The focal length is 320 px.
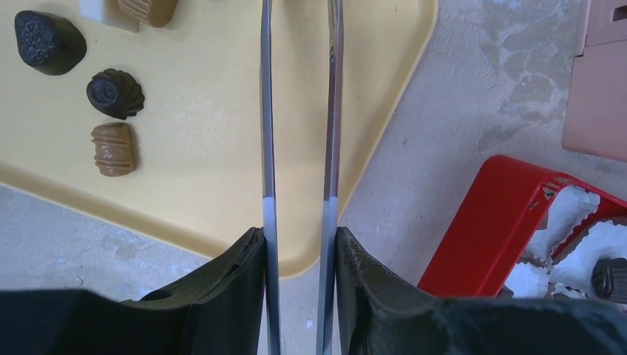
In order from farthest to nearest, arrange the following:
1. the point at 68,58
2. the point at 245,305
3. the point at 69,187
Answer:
the point at 69,187
the point at 68,58
the point at 245,305

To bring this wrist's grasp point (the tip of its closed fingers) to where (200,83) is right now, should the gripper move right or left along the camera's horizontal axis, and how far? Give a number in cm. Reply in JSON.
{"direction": "left", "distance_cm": 6.5}

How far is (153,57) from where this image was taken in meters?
0.19

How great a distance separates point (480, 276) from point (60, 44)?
0.27 meters

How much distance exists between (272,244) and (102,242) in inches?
6.20

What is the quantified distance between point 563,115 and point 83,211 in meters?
0.33

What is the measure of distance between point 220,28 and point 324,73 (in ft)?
0.22

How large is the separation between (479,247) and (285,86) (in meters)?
0.16

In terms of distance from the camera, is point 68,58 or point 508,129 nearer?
point 68,58

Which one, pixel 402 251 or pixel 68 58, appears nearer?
pixel 68 58

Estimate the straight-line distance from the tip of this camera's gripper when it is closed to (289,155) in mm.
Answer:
76

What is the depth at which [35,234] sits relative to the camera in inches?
8.42

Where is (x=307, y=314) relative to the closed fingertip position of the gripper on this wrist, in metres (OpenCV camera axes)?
(-0.001, 0.079, 0.099)

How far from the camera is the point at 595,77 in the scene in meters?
0.20

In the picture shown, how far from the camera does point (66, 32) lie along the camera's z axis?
0.17 m

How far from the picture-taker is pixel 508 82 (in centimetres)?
21.2

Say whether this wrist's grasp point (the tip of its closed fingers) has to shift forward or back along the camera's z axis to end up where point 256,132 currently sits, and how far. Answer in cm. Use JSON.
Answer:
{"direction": "forward", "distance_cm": 5.7}

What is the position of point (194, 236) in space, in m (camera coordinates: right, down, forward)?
(-0.086, 0.039, 0.220)

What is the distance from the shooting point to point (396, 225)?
0.23 metres

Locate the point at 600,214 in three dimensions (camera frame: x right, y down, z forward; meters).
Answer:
(0.198, 0.024, 0.221)

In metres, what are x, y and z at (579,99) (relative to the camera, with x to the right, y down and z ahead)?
(0.174, -0.054, 0.210)

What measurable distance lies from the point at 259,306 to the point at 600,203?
0.808ft

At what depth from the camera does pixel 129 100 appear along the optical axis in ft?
0.61

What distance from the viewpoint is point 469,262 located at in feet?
0.66

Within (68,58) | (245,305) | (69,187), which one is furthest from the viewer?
(69,187)

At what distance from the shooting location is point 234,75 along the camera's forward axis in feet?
0.64
